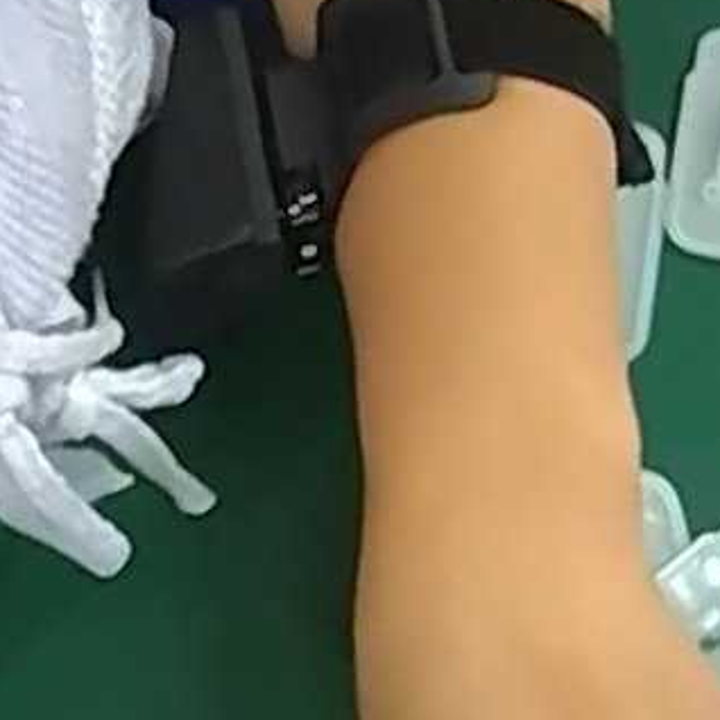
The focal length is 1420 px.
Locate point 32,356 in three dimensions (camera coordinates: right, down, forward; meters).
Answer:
(-0.048, 0.000, 0.214)

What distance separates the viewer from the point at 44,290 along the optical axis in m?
0.217

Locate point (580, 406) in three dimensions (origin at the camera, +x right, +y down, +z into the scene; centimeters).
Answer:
(4.0, 0.9, 25.7)

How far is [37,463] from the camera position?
0.220 meters

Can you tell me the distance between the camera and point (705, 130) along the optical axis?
14.76 inches

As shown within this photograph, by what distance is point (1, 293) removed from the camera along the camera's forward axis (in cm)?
21.3

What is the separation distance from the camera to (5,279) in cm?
21.2

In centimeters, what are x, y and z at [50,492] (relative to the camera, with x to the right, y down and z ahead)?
(-4.8, 2.1, 22.4)

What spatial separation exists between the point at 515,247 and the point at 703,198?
0.405 ft

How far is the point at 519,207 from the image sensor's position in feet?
0.867

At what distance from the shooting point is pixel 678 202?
364 millimetres

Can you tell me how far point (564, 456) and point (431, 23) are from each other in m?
0.087

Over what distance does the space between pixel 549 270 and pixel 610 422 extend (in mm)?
30

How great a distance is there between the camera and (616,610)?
0.808 ft

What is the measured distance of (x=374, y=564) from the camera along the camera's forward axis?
26.3 cm
